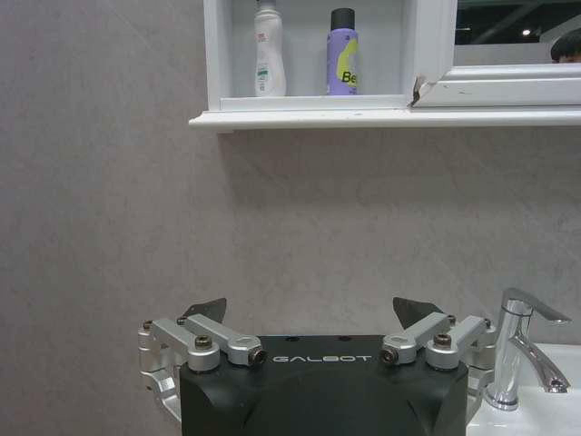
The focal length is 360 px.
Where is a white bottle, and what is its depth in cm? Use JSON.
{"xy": [269, 51], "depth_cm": 50.9}
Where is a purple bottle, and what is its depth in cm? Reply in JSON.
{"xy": [343, 53], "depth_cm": 50.0}
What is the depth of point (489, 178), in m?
0.58
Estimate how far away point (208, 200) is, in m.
0.63
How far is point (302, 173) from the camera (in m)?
0.61
